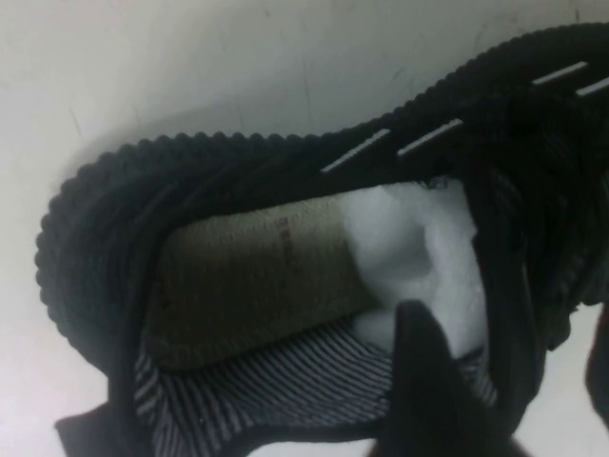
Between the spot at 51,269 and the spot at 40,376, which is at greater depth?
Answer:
spot at 40,376
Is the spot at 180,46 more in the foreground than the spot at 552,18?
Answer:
Yes.
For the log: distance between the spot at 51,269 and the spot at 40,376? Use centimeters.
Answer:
6.2
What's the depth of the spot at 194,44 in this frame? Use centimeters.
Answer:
19.7
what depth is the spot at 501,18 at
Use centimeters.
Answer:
22.5
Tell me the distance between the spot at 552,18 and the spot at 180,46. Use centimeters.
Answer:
14.7
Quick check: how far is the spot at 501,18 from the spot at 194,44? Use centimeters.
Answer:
12.0
